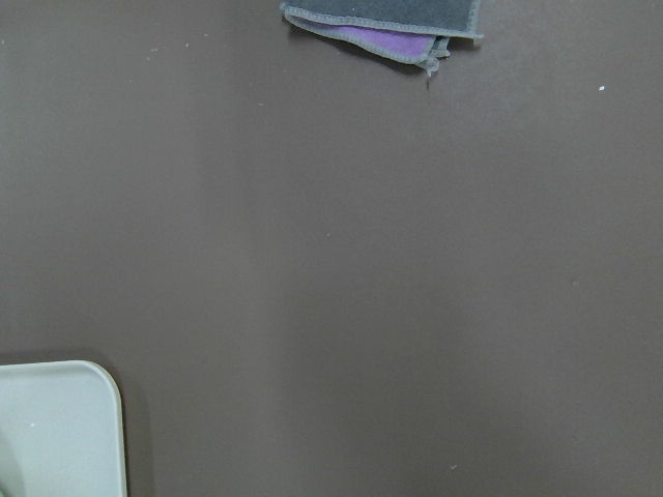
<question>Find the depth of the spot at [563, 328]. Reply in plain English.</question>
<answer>The spot at [563, 328] sits about 29.6 cm away.</answer>
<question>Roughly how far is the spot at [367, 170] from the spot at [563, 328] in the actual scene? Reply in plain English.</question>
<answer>16.1 cm</answer>
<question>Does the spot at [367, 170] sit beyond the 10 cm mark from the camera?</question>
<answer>Yes</answer>
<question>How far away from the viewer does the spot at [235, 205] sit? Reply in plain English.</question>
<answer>I'd say 34.9 cm.</answer>
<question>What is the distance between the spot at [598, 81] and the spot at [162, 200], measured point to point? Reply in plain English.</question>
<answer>Close to 31.0 cm.</answer>
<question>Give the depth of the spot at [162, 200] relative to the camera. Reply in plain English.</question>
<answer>Depth: 36.3 cm.</answer>
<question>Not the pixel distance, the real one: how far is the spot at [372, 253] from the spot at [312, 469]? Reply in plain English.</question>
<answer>Best guess: 15.4 cm.</answer>
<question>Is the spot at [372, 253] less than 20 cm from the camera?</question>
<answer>No</answer>
